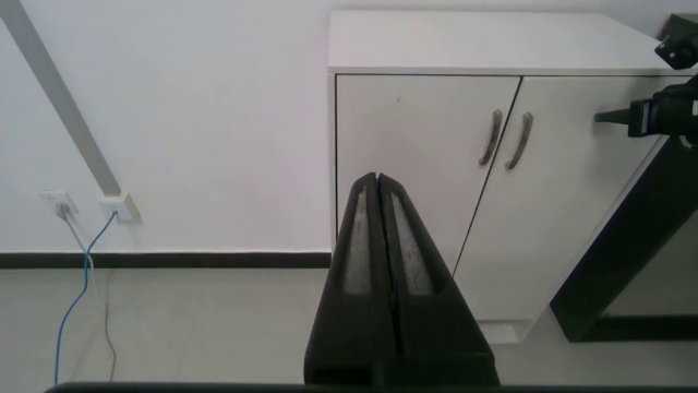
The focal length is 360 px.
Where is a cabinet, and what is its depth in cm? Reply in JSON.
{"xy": [414, 130], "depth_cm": 55.5}
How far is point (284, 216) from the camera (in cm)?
109.5
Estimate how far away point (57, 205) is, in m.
1.03
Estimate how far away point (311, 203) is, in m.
1.06
